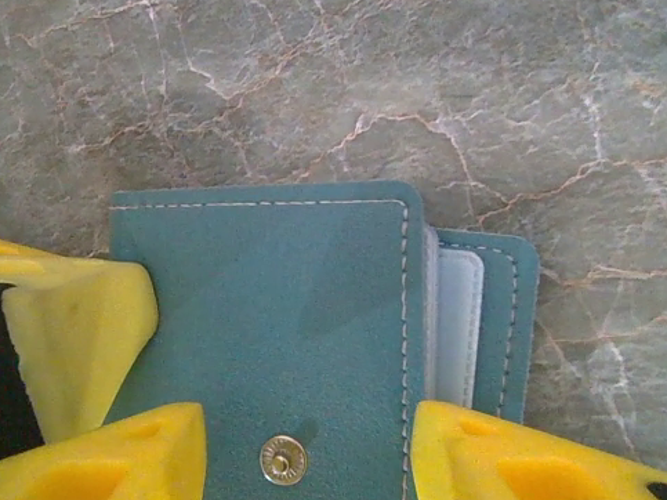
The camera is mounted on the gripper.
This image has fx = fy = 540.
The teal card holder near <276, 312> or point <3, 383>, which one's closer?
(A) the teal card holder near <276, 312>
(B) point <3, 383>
(B)
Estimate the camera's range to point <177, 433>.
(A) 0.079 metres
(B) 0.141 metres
(A)
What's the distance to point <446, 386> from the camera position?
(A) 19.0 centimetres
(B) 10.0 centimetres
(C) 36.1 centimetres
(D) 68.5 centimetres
(B)
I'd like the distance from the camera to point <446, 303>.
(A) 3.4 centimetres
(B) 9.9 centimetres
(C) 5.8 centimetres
(B)
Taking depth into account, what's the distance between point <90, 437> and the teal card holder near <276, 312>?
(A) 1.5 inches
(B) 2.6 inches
(A)
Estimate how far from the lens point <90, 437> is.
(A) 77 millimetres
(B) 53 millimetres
(A)
